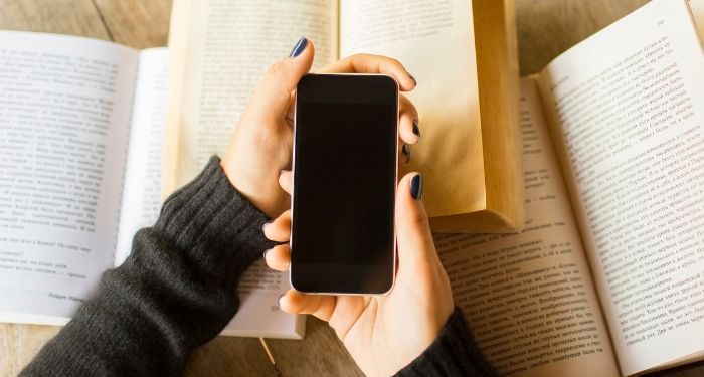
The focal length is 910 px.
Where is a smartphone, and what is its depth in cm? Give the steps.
Pixel: (344, 183)
Endpoints: (338, 294), (348, 74)
Span in the image = sqrt((348 - 338)**2 + (294 - 74)**2) = 220 px
Actual span ~ 12.3 cm
Distance = focal length * actual span / span in the image = 910 * 12.3 / 220 = 50.9 cm
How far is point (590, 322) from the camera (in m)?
0.556
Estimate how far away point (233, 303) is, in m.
0.558
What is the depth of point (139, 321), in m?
0.543
